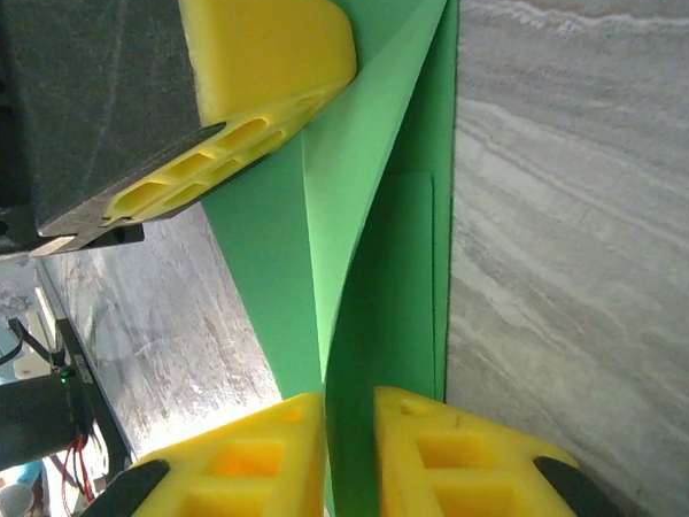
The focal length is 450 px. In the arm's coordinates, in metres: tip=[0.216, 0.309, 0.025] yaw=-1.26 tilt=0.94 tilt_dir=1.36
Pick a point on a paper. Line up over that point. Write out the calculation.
Paper: at (357, 188)
Spot straight below the gripper: (365, 406)
Offset right in the image ≈ -0.001 m
Offset up in the image ≈ 0.046 m
Image right, in the arm's axes = (cos(yaw), sin(yaw)) = (cos(-1.26), sin(-1.26)) = (0.306, -0.952)
Image up, in the arm's axes = (-sin(yaw), cos(yaw)) = (0.952, 0.306)
Move = offset right * image right + offset up * image up = -0.001 * (0.306, -0.952) + 0.046 * (0.952, 0.306) = (0.043, 0.015) m
Target = tip + move = (0.216, 0.309) + (0.043, 0.015) = (0.259, 0.324) m
Length of the move = sqrt(0.043^2 + 0.015^2) = 0.046 m
Lined up before the move (within 0.02 m)? 0.046 >= 0.02, so no
